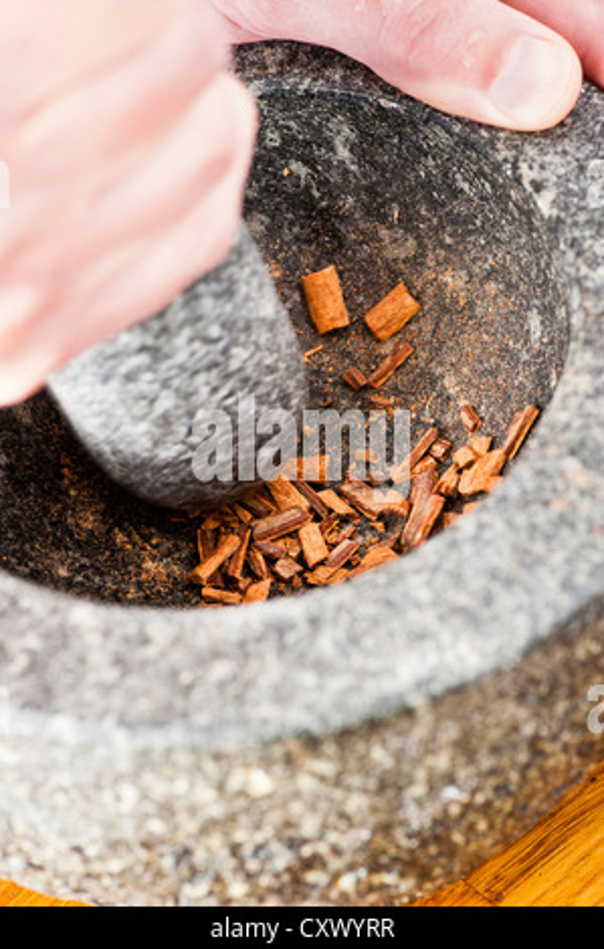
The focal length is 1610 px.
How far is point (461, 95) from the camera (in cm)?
32.2
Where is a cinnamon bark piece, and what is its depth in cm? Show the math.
Location: (326, 299)
Edge pixels: (318, 271), (330, 332)
Span in pixels = √((330 - 318)² + (332 - 271)²) = 62 px
Physical span ≈ 1.4 cm
Distance = focal length × physical span / span in pixels = 1610 × 1.4 / 62 = 36.4 cm
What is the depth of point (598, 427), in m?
0.282
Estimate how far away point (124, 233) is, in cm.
26.8
